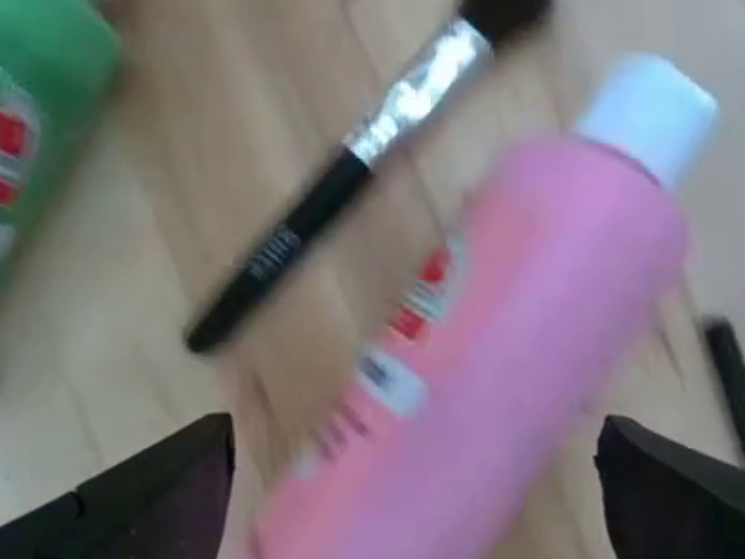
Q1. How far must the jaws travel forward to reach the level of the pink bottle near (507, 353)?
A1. 0.9 inches.

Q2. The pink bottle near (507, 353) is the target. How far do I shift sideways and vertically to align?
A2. Right by 0.8 inches, up by 0.3 inches.

